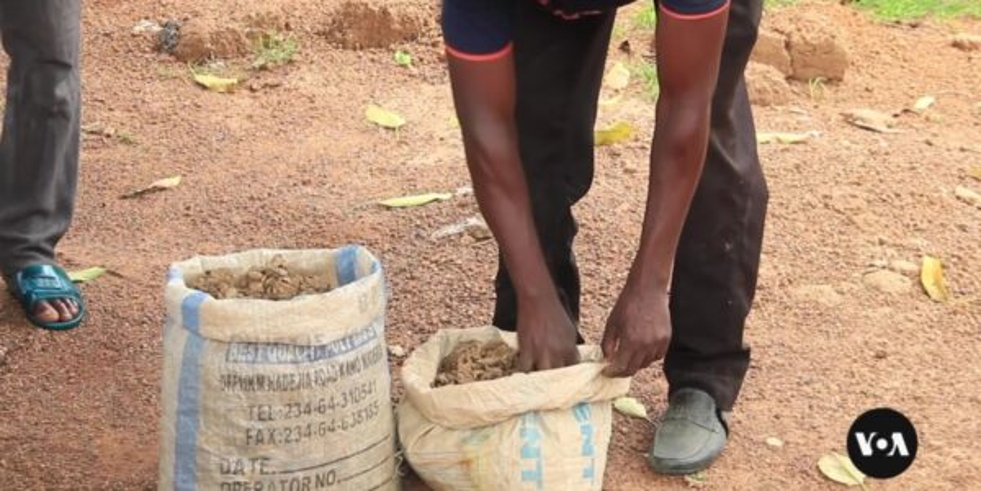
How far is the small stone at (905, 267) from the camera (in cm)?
408.0
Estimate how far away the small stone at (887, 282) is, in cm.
399.6
